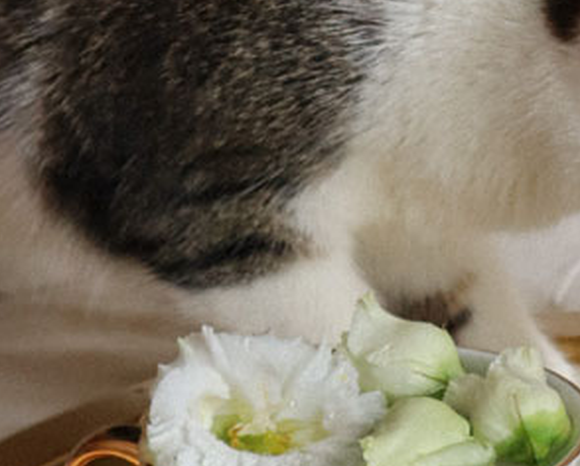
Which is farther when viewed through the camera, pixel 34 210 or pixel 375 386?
pixel 34 210

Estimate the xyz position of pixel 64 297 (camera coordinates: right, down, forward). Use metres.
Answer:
(-0.13, 0.04, 1.02)

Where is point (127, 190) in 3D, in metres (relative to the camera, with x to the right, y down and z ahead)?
(-0.07, -0.02, 0.80)

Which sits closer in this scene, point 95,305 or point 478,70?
point 478,70

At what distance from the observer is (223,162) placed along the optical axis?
0.79 m

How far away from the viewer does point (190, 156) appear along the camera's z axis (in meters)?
0.78

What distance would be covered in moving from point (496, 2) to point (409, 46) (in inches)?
1.7

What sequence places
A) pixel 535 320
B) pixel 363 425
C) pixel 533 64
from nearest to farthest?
1. pixel 363 425
2. pixel 533 64
3. pixel 535 320

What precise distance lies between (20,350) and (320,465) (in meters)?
0.47

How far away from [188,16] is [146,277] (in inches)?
5.1

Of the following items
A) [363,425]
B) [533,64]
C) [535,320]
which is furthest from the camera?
[535,320]

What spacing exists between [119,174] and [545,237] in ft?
1.18

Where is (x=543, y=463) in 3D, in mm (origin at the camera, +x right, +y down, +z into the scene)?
(74, 68, 508)

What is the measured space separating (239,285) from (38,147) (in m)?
0.12

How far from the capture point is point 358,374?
530 mm

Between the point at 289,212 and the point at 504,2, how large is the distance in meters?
0.14

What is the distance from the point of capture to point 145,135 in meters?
0.79

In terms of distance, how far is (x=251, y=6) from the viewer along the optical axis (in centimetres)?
77

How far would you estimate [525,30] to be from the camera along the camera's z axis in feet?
2.53

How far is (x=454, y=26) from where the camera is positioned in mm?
779

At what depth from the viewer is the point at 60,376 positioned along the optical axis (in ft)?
3.02

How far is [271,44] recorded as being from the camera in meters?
0.77
